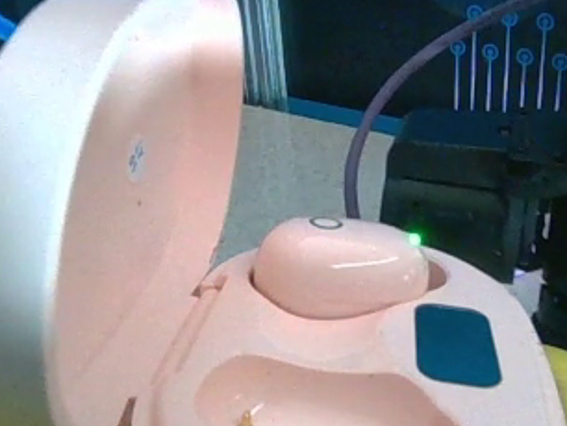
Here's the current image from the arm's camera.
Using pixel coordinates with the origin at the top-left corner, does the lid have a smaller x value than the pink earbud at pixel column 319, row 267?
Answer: yes
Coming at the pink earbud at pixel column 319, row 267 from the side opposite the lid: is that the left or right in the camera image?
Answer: right
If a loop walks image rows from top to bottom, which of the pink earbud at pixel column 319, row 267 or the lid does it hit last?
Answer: the pink earbud
